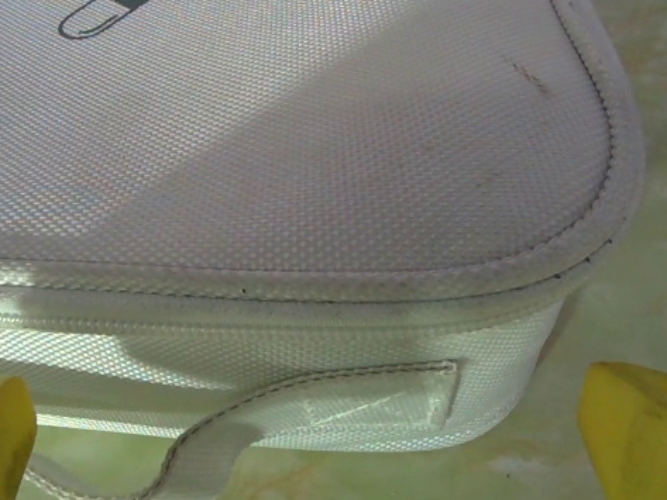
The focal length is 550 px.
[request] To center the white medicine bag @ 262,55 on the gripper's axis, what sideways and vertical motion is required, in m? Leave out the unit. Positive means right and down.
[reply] -0.009, -0.045
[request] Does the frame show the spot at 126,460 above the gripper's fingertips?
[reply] no
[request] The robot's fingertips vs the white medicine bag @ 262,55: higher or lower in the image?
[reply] lower
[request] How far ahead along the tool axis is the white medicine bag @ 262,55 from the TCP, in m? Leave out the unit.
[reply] 0.059
